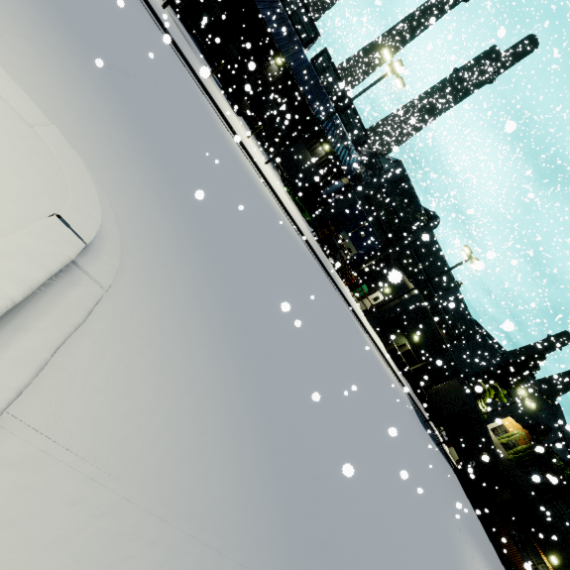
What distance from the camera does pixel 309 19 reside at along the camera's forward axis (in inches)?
1302

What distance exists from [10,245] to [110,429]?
1432 millimetres

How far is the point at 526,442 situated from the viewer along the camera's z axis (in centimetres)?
3301

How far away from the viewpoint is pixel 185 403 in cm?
309

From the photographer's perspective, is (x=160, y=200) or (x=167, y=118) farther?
(x=167, y=118)

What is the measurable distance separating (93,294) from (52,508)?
1.57 meters

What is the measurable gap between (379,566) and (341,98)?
41.0 meters

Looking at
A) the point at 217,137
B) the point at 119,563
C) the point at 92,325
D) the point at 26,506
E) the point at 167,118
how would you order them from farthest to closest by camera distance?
the point at 217,137, the point at 167,118, the point at 92,325, the point at 119,563, the point at 26,506

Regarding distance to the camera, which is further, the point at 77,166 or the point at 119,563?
the point at 77,166

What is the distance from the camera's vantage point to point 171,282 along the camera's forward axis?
13.3ft

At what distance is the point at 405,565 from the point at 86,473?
6.76 m

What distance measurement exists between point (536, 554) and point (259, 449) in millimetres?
37734

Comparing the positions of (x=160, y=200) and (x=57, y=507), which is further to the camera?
(x=160, y=200)

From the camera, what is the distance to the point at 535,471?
3103 cm

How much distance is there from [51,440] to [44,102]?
3848 mm

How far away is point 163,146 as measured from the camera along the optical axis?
6550mm

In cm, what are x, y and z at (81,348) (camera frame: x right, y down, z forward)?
(-158, 49, 241)

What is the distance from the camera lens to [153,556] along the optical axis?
2.05m

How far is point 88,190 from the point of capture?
121 inches

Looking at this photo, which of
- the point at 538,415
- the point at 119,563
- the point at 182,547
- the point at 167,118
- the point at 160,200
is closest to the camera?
the point at 119,563

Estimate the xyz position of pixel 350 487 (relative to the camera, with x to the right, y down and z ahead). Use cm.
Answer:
(116, 361, 564)

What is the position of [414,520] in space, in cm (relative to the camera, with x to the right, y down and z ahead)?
(335, 612, 822)

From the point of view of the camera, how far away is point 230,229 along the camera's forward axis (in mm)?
7593
